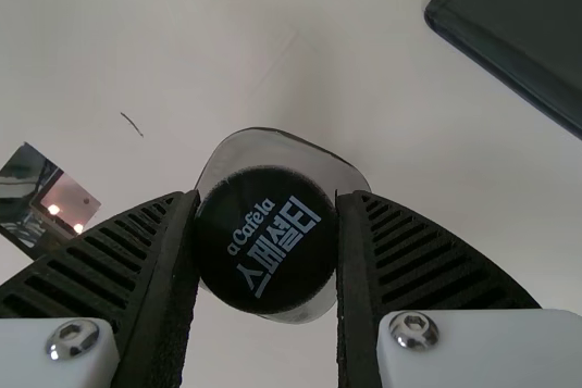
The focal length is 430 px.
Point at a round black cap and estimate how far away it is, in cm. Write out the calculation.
Pixel: (267, 224)
Opposite edges: (265, 167), (265, 313)
Apparent span = 313 - 167 = 146 px
Real span ≈ 3.7 cm
Depth = focal length · real span / apparent span = 430 · 3.7 / 146 = 10.9 cm
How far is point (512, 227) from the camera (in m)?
0.30
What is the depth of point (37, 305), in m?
0.07
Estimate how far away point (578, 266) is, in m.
0.29
